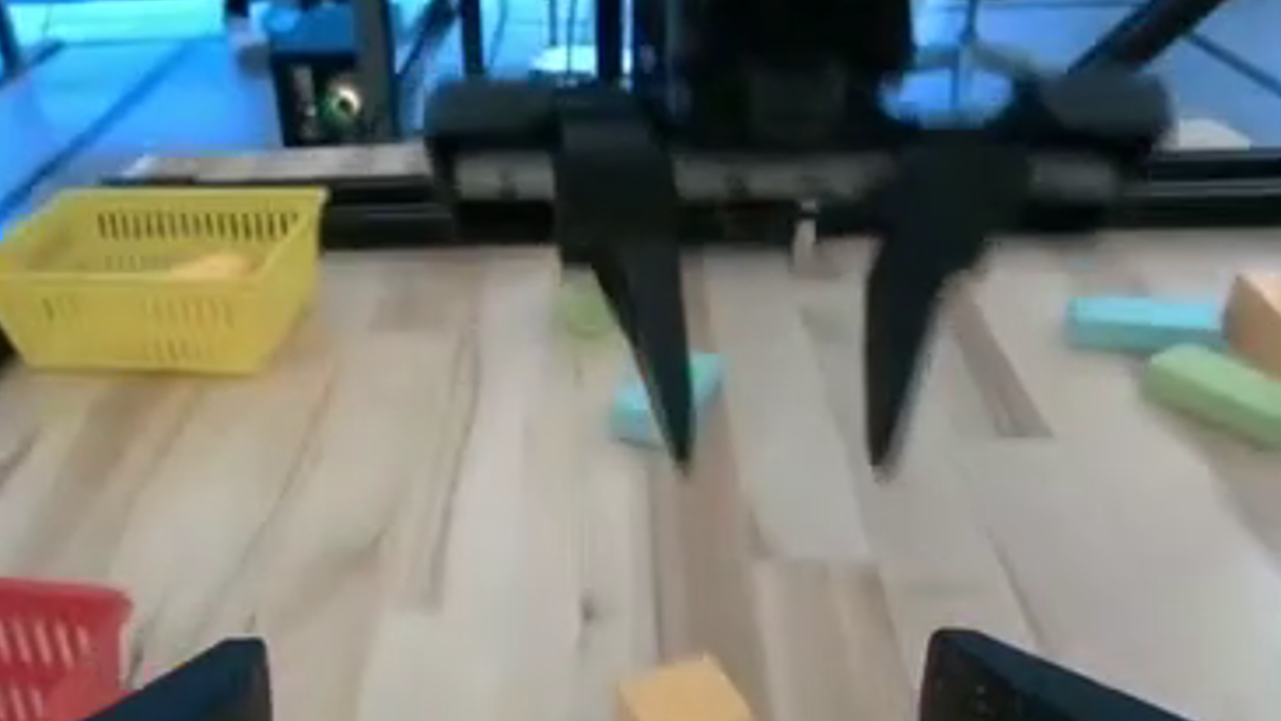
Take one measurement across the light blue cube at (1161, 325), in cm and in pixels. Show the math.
True size ≈ 6.6 cm
Endpoints: (1069, 325), (1223, 325)
Apparent size = 1223 - 1069 = 154 px
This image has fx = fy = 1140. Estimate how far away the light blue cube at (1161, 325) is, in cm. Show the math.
Depth = focal length × true size / apparent size = 1140 × 6.6 / 154 = 48.9 cm
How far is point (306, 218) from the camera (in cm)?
57.5
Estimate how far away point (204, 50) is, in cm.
416.2
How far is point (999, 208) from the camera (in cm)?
27.7
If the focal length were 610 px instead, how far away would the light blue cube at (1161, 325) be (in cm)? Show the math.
Depth = focal length × true size / apparent size = 610 × 6.6 / 154 = 26.1 cm
